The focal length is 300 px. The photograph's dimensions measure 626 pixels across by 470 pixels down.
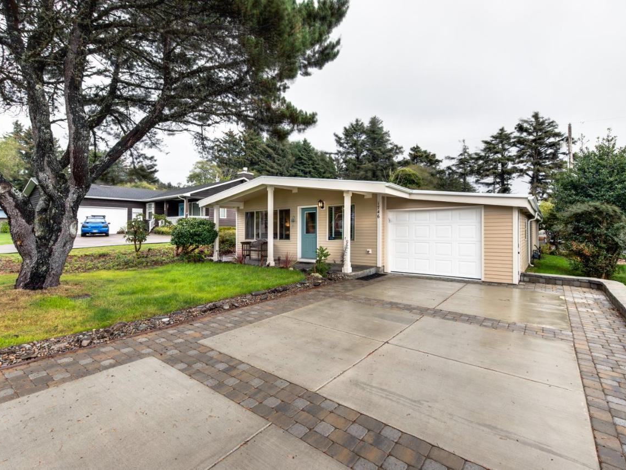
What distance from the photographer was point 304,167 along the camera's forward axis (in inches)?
1235

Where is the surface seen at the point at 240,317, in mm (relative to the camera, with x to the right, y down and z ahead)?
(-1149, 1297, 4623)

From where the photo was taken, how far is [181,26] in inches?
212

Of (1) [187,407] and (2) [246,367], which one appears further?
(2) [246,367]

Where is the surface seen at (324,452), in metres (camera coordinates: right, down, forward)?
(0.07, 1.35, 1.85)

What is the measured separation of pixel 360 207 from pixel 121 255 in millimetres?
8876

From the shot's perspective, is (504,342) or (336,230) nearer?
(504,342)

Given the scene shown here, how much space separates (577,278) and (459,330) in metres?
5.32

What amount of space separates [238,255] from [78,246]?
336 inches

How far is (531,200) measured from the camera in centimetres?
769

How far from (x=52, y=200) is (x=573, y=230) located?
40.9 feet

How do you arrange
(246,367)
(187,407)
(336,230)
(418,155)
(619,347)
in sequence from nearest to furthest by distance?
(187,407) < (246,367) < (619,347) < (336,230) < (418,155)

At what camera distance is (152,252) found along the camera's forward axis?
1211cm

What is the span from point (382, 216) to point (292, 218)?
3.27 meters

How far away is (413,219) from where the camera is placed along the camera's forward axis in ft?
28.6

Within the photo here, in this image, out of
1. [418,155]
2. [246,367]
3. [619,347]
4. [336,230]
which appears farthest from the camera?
[418,155]

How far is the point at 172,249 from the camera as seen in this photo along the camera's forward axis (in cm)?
1280

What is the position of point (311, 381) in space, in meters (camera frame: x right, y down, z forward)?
(-0.02, 1.33, 2.72)

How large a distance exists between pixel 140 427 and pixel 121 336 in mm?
2111

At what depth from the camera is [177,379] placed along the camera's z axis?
2683mm

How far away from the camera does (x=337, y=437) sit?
1.99 metres

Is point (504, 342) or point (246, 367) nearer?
point (246, 367)

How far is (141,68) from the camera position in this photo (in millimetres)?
7046
